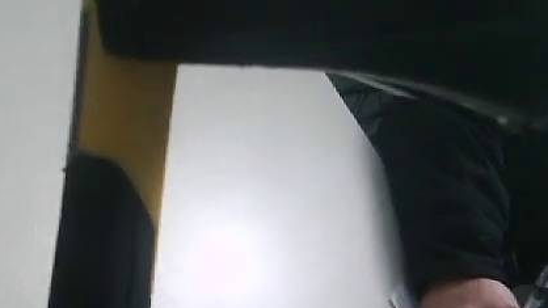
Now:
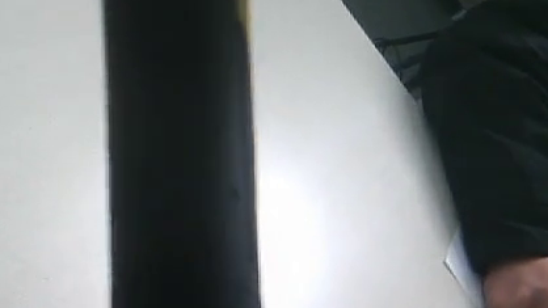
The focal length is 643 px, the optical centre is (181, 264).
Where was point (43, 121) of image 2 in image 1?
[39, 170]
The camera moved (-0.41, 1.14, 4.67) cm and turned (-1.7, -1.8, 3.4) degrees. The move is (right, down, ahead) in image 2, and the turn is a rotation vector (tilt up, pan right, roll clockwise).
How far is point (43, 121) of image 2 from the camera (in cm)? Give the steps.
In image 1: (39, 170)
Lens distortion: small
With the camera's turn undone = (39, 170) rotated by (1.7, 1.8, -3.4) degrees = (54, 159)
Disparity in y = 159 − 121 = 38 px
Pixels from centre = 159 − 264 = -105 px
Depth = (focal length × move down − pixels from centre × move ahead) / disparity = (643 × 1.14 − (-105) × 4.67) / 38 = (733.02 − (-490.35)) / 38 = 1223.37 / 38 = 32.2 cm
